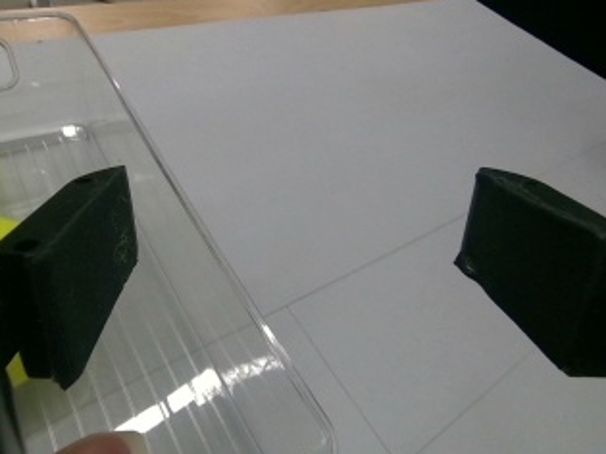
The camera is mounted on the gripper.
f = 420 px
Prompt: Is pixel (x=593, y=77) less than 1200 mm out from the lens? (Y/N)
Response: Y

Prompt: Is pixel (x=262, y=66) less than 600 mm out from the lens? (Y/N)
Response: Y

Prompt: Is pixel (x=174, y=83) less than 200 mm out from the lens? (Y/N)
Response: N

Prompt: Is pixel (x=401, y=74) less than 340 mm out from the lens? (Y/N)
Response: N

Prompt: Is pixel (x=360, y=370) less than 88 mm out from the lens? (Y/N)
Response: N

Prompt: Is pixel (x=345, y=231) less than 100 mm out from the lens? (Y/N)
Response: N

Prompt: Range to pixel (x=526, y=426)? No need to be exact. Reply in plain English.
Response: The camera is 217 mm from pixel (x=526, y=426).

